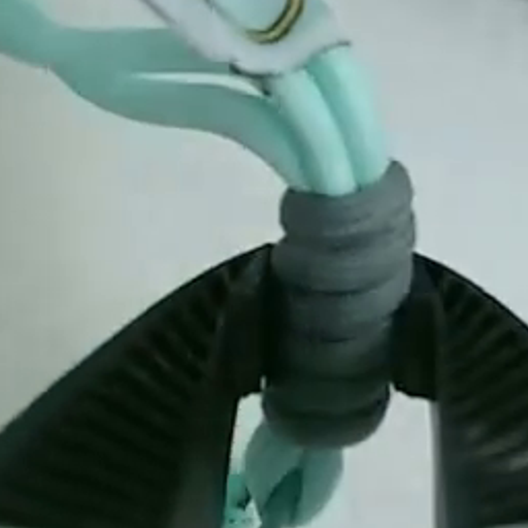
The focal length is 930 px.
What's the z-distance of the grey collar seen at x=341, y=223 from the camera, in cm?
around 12.1 cm
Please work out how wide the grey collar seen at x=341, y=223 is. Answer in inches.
around 0.6 in
